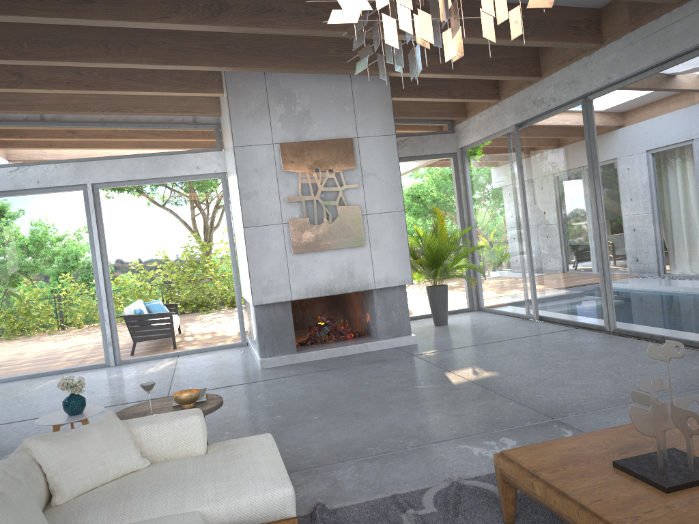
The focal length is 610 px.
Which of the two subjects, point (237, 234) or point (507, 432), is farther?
point (237, 234)

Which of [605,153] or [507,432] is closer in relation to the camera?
[507,432]

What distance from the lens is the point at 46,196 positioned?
8.70m

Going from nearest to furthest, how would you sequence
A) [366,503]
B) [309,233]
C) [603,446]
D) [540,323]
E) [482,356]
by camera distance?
1. [603,446]
2. [366,503]
3. [482,356]
4. [309,233]
5. [540,323]

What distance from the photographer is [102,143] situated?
8.87 m

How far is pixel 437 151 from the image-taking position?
10040 mm

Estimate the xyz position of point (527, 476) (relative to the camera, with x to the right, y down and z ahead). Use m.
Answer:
(0.74, 0.89, 2.51)

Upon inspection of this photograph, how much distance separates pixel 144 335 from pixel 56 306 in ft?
4.21

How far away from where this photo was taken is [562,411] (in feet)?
14.3

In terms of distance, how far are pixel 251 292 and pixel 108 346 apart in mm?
2971

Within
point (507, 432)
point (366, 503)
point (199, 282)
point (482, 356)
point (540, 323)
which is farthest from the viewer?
point (199, 282)

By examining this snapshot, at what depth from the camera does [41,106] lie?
26.7 feet

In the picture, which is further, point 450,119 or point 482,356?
point 450,119

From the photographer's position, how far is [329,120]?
24.5 ft

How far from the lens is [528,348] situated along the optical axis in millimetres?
6669

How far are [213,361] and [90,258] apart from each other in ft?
8.08

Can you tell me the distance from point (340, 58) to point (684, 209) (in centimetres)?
392

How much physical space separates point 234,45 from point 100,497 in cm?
510

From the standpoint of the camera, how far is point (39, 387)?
306 inches

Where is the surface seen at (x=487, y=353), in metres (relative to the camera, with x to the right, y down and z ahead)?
(1.52, 1.01, 6.68)

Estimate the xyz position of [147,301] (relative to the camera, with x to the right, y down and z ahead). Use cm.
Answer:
(-301, 59, 903)

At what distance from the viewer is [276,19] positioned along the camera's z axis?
18.1 ft

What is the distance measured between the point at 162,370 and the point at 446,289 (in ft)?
13.6
